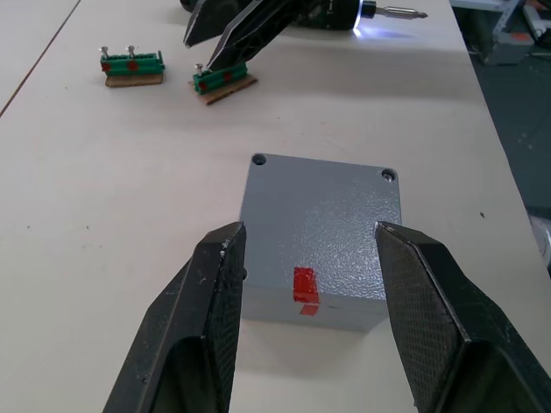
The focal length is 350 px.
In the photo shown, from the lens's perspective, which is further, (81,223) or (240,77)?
(240,77)

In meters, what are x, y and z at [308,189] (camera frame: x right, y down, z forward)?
(0.016, -0.008, 0.167)

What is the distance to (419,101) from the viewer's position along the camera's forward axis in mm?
290

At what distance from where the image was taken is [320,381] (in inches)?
6.76

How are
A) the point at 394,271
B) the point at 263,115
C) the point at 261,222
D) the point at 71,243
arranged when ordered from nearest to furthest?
1. the point at 394,271
2. the point at 261,222
3. the point at 71,243
4. the point at 263,115

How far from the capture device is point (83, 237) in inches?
8.27

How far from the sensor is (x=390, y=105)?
0.284 m

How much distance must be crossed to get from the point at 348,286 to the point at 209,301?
0.303ft

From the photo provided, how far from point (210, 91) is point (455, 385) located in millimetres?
260

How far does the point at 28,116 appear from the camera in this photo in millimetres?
260

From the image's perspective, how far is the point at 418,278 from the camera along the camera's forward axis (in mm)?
71

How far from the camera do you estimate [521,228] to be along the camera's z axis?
22.8 cm

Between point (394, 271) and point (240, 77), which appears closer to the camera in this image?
point (394, 271)

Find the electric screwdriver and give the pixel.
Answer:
(383,10)

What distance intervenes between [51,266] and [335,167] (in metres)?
0.171

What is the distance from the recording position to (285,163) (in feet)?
0.574

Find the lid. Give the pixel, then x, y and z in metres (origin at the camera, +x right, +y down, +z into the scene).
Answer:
(326, 216), at (0.024, 0.004, 0.160)

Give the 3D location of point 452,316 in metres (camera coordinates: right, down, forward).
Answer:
(0.030, 0.019, 0.059)

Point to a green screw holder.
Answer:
(223, 79)

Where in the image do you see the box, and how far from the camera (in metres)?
(319,240), 0.153 metres

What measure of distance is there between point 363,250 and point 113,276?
14.1cm
